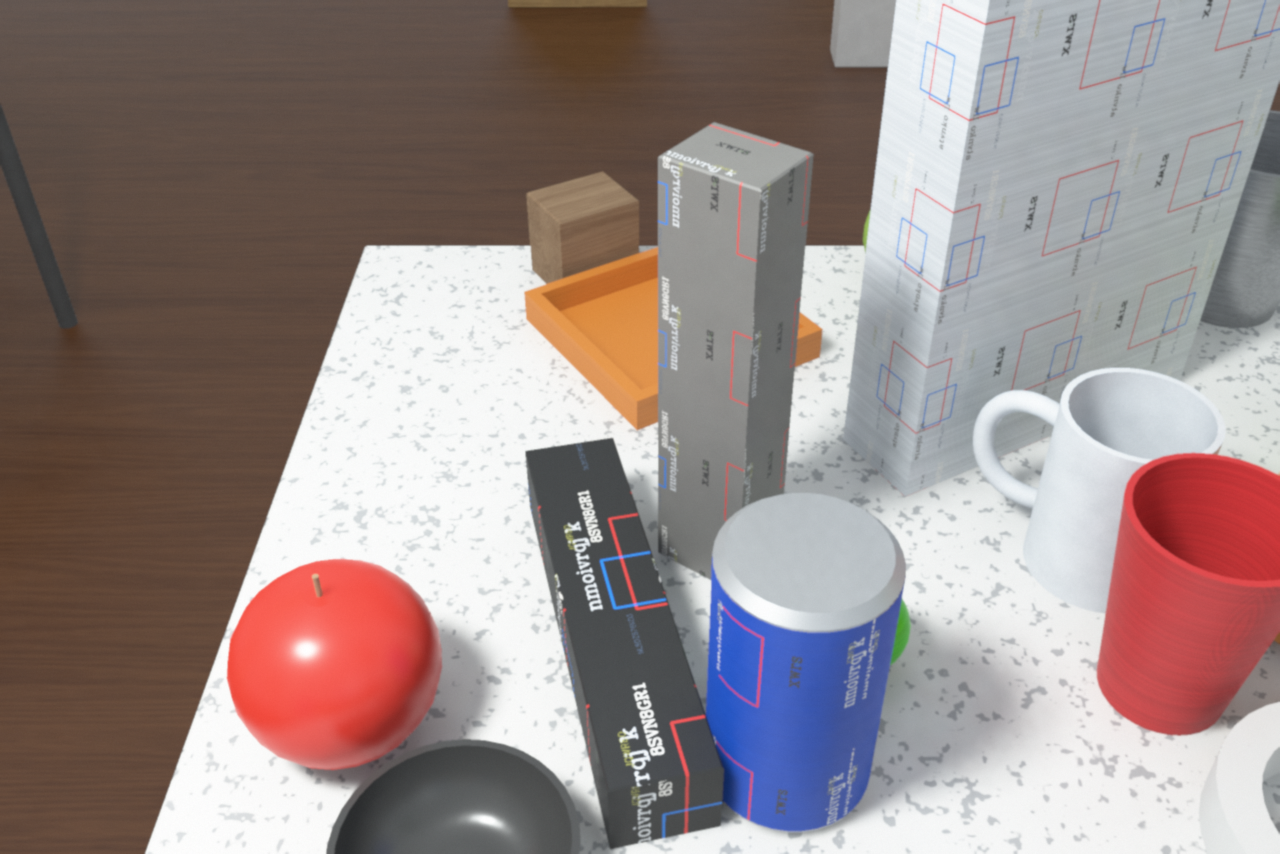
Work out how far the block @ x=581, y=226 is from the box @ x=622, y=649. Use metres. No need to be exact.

approx. 0.32 m

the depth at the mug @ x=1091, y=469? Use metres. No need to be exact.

approx. 0.52 m

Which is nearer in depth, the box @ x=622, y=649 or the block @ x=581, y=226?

the box

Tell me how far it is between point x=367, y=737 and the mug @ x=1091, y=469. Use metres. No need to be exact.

approx. 0.31 m

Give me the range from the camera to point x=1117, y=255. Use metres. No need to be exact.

approx. 0.60 m

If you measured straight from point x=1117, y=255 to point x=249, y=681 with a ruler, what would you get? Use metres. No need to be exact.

approx. 0.44 m

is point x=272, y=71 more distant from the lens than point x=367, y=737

yes

